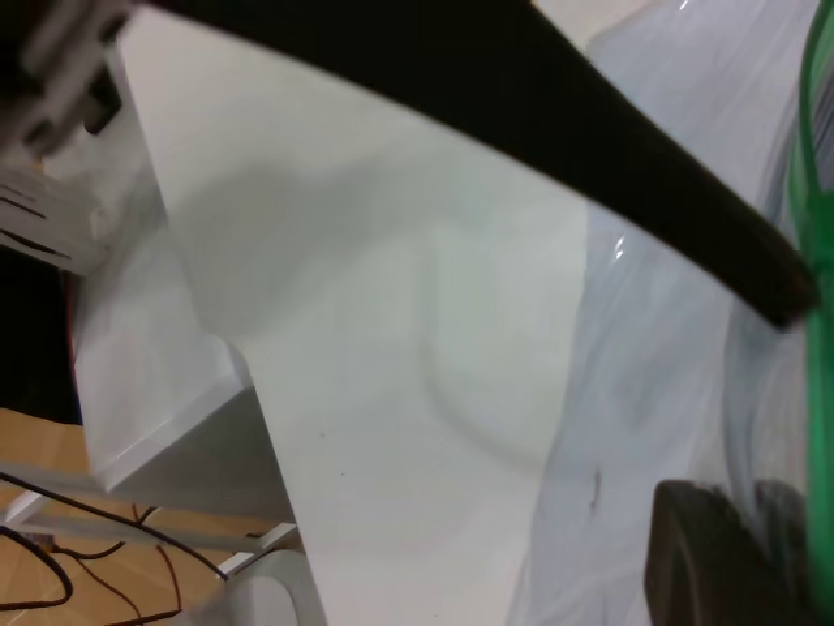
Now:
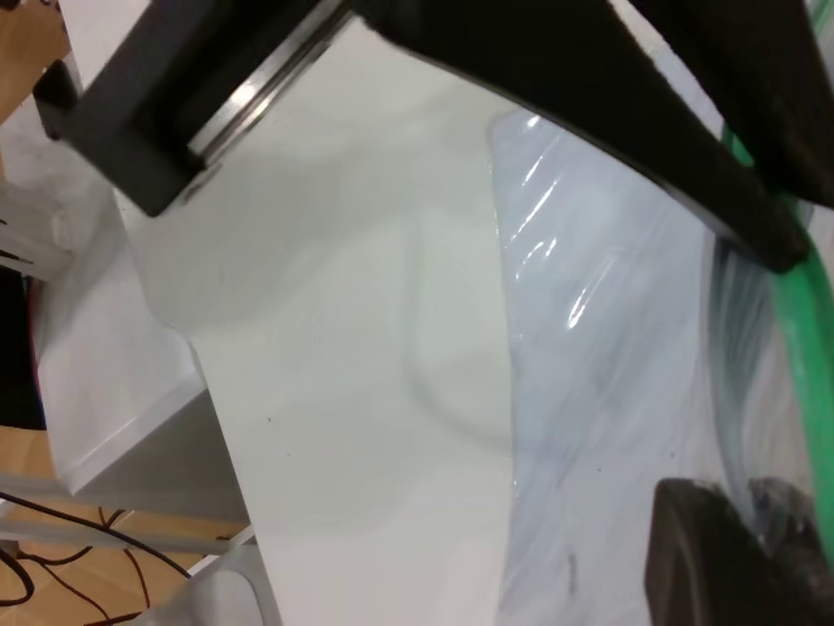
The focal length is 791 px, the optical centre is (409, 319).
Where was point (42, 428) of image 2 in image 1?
[78, 423]
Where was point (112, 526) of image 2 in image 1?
[145, 522]
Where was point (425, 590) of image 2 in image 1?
[489, 620]
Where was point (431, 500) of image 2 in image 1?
[496, 525]
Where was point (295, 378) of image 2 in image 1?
[349, 391]
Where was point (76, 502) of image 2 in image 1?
[109, 498]
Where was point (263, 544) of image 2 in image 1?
[316, 562]
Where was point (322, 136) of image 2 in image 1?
[379, 140]
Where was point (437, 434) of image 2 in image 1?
[501, 456]
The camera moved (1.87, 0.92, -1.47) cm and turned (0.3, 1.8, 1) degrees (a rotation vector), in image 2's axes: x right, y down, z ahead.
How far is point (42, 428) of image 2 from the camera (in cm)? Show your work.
In image 1: (78, 423)
Lens distortion: small
With the camera's turn undone = (78, 423) rotated by (-0.3, -1.8, -1) degrees = (50, 435)
Parallax in x = 50 − 42 = 8 px, too small to triangulate
Depth ≈ 117.4 cm
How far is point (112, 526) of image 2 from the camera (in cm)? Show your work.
In image 1: (145, 522)
Lens distortion: small
With the camera's turn undone = (145, 522) rotated by (-0.3, -1.8, -1) degrees = (120, 534)
Parallax in x = 120 − 112 = 8 px, too small to triangulate
Depth ≈ 132.6 cm
